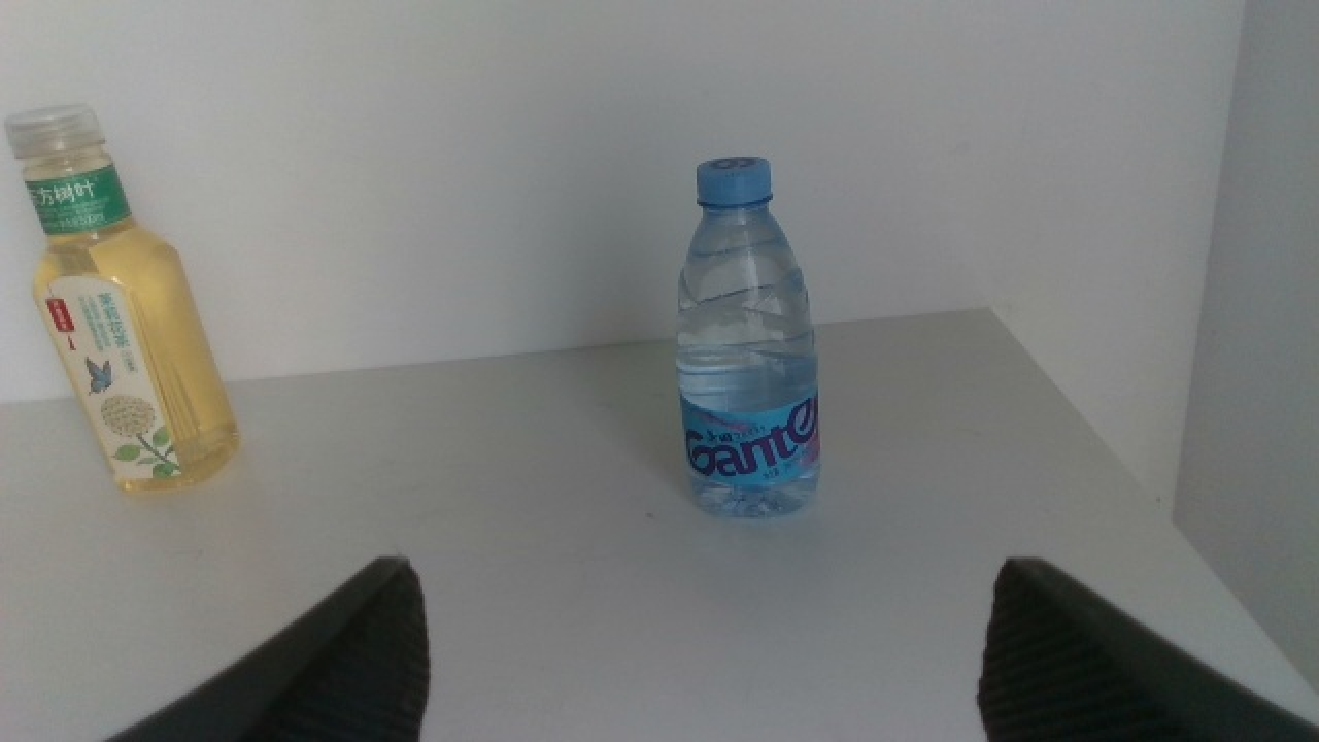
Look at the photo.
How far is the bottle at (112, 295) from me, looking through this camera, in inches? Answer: 18.7 inches
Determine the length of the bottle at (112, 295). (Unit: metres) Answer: 0.205 metres
